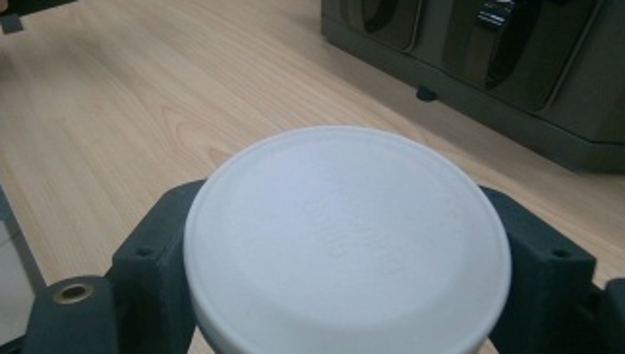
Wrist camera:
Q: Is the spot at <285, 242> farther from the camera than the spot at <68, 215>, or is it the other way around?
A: That would be the spot at <68, 215>.
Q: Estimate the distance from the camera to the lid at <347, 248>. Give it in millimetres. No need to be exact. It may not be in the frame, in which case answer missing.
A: The depth is 75 millimeters.
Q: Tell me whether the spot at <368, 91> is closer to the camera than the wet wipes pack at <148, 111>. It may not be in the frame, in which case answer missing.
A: missing
